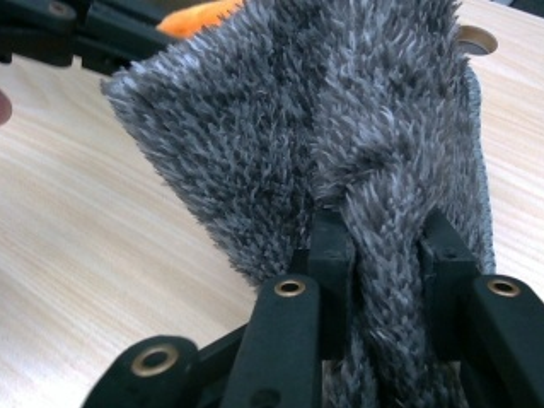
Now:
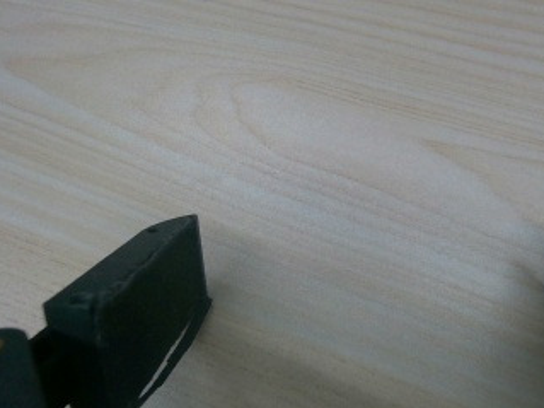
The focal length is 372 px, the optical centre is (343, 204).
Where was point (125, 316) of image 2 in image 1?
on the gripper
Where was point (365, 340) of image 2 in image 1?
out of view
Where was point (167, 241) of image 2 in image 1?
on the gripper
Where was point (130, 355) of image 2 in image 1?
on the gripper
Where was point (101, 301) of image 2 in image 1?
on the gripper
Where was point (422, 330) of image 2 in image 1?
out of view
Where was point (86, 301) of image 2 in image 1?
on the gripper
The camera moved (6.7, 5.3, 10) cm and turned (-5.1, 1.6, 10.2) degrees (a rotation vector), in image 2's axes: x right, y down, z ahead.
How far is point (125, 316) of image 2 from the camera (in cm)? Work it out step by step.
In image 1: it moves with the camera, so can't triangulate
Estimated depth ≈ 5.5 cm
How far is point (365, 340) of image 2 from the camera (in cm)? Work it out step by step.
In image 1: out of view, so can't triangulate
Estimated depth ≈ 9.2 cm
